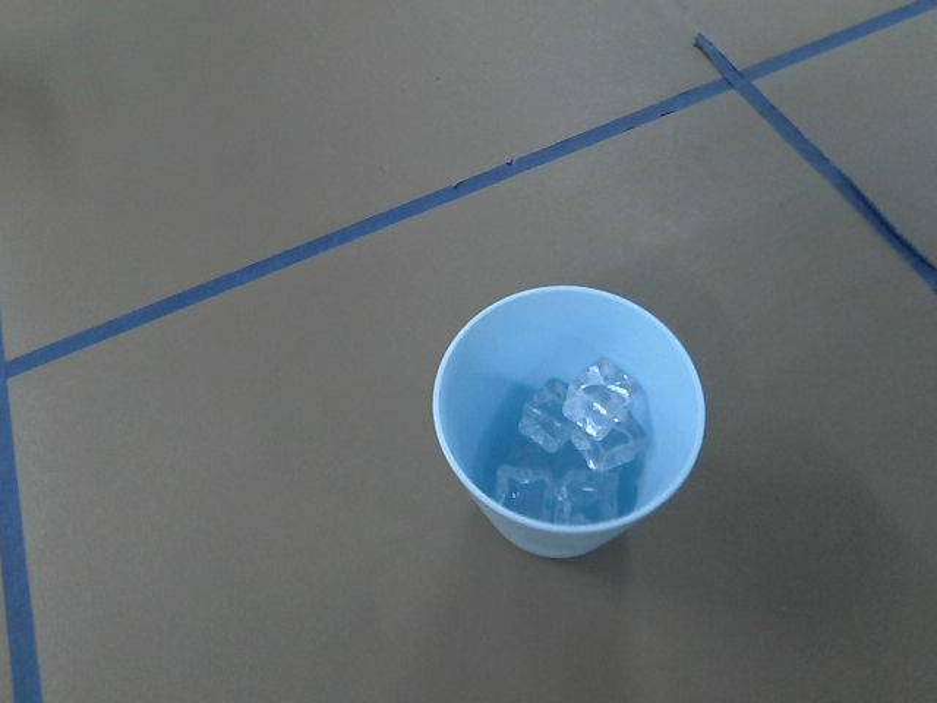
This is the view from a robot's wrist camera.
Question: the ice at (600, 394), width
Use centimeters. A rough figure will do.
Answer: 2 cm

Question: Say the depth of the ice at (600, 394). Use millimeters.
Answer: 232 mm

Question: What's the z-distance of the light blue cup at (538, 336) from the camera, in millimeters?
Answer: 225 mm

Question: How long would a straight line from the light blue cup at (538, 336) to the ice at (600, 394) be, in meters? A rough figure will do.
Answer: 0.03 m

